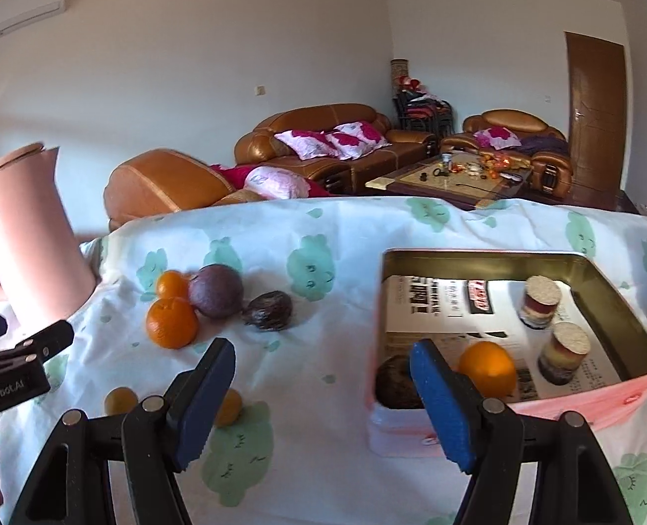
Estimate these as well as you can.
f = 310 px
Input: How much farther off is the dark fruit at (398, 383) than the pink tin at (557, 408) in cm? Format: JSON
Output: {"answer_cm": 5.2}
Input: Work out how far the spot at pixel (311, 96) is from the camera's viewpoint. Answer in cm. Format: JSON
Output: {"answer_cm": 292.7}
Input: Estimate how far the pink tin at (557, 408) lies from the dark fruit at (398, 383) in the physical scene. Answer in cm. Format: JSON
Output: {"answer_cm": 9.0}
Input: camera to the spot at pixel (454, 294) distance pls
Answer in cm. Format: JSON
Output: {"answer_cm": 24.3}
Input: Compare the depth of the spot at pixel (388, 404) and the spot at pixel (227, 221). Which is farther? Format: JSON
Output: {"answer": "spot at pixel (227, 221)"}
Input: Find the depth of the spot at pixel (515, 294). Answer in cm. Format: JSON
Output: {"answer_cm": 23.2}
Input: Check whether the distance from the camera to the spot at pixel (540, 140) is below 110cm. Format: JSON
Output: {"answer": false}
